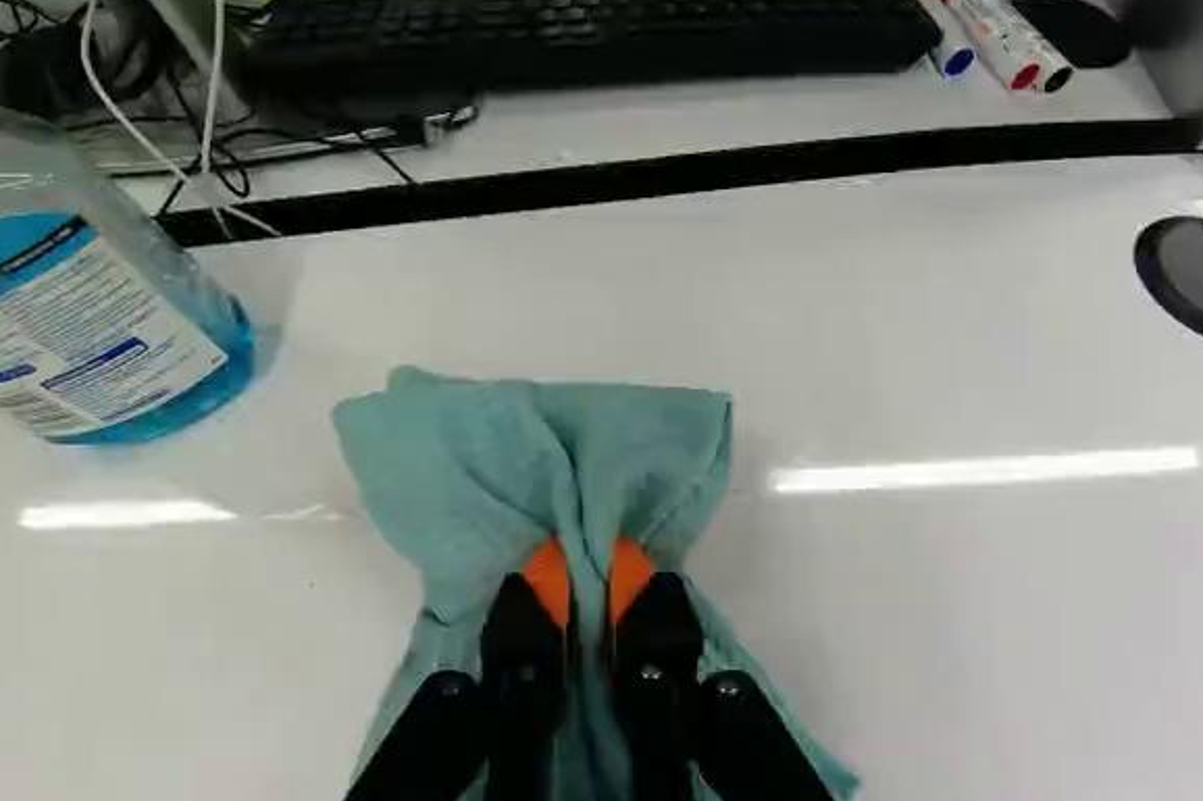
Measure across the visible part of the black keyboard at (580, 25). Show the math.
Real size ~ 43.2 cm
Endpoints: (253, 41), (923, 9)
Size in pixels = sqrt((923 - 253)**2 + (41 - 9)**2) = 671 px
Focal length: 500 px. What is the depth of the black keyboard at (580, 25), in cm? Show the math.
Distance = focal length * real size / size in pixels = 500 * 43.2 / 671 = 32.2 cm
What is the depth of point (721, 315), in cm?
26.0
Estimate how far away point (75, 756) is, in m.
0.197
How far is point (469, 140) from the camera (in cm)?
31.8
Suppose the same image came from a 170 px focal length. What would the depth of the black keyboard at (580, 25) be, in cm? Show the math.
Distance = focal length * real size / size in pixels = 170 * 43.2 / 671 = 10.9 cm
